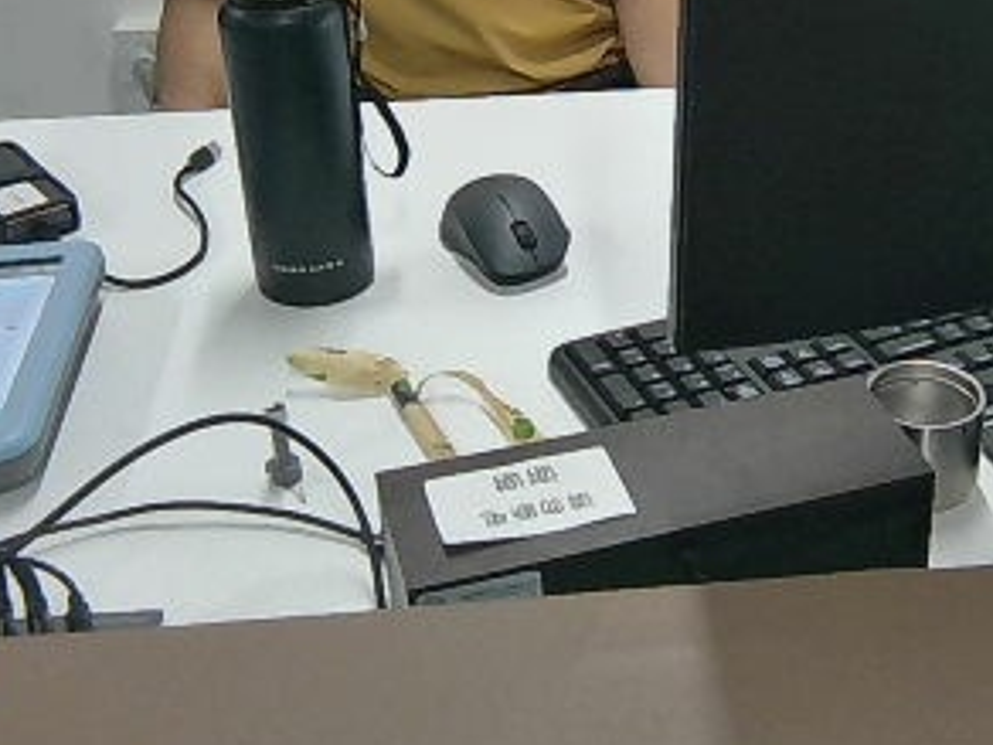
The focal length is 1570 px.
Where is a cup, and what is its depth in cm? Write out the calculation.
Location: (926, 396)
Opposite edges: (912, 361), (974, 478)
Size in pixels = √((974 − 912)² + (478 − 361)²) = 132 px
Physical size ≈ 6.5 cm
Depth = focal length × physical size / size in pixels = 1570 × 6.5 / 132 = 77.3 cm
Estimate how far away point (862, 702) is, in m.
0.504
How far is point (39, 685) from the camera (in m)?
0.513
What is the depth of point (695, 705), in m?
0.503
